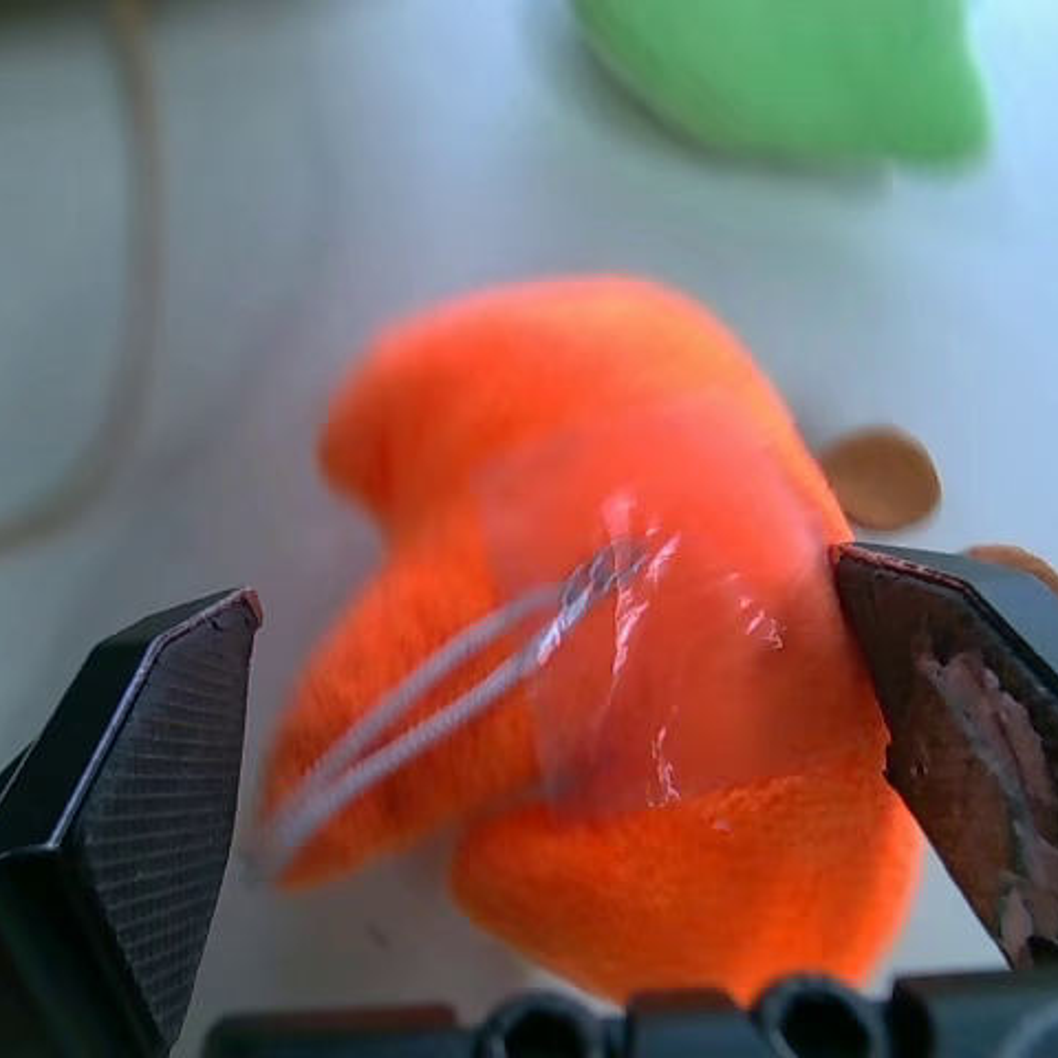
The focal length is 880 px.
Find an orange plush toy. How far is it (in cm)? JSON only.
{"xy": [673, 805], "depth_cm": 9.1}
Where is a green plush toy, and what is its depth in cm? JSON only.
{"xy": [781, 78], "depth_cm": 17.7}
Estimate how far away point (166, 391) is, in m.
0.153
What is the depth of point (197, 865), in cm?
8.1
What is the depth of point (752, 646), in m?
0.095
